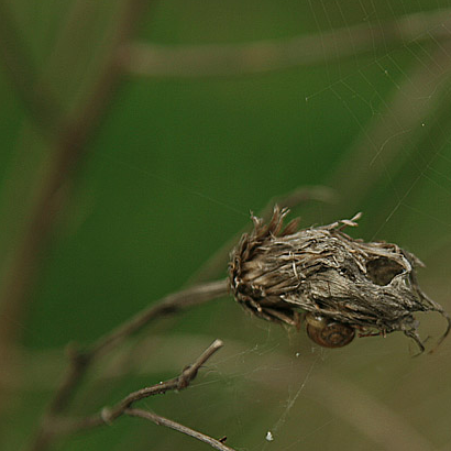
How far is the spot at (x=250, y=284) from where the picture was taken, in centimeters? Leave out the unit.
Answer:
14.7
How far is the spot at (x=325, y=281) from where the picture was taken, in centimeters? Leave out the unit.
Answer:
14.5
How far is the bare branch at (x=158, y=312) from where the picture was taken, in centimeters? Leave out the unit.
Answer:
15.7
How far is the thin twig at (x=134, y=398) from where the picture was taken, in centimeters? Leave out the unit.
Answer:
14.5
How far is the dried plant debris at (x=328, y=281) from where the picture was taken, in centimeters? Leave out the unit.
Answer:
14.5
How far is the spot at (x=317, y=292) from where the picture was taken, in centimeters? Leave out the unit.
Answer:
14.4
